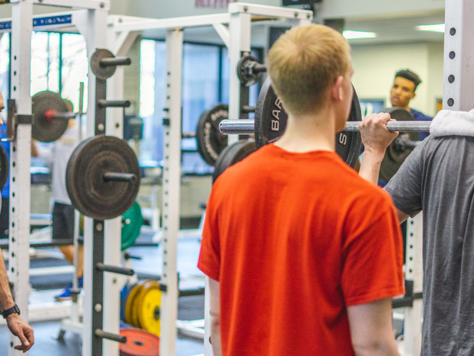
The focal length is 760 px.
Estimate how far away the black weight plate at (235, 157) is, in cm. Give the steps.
Endpoints: (212, 175), (255, 142)
Physical span ≈ 26.8 cm
Span in pixels = √((255 - 212)² + (175 - 142)²) = 54 px
Distance from the camera = focal length × physical span / span in pixels = 760 × 26.8 / 54 = 377.2 cm
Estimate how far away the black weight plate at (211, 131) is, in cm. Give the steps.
Endpoints: (216, 105), (213, 166)
Physical span ≈ 37.3 cm
Span in pixels = √((216 - 213)² + (166 - 105)²) = 61 px
Distance from the camera = focal length × physical span / span in pixels = 760 × 37.3 / 61 = 464.7 cm
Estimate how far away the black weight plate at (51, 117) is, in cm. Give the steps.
Endpoints: (49, 90), (49, 142)
Physical span ≈ 31.4 cm
Span in pixels = 142 - 90 = 52 px
Distance from the camera = focal length × physical span / span in pixels = 760 × 31.4 / 52 = 458.9 cm
